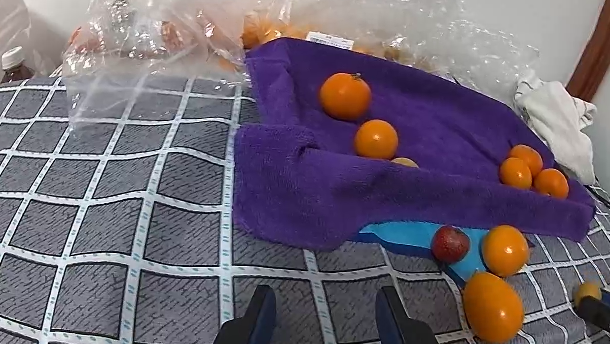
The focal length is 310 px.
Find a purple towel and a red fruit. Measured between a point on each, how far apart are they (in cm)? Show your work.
Purple towel: pixel (432, 125), depth ≈ 30.7 cm
Red fruit: pixel (450, 243), depth ≈ 17.3 cm
Offset across the image ≈ 11.7 cm
Depth offset = 30.7 − 17.3 = 13.4 cm
Total distance = √(offset across the image² + depth offset²) = √(11.7² + 13.4²) = 17.8 cm
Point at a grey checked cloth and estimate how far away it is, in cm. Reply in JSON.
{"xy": [77, 228], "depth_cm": 12.2}
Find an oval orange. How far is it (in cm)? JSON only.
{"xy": [492, 313], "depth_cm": 13.7}
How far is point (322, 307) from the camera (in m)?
0.138
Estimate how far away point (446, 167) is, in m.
0.253
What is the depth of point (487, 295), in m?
0.142
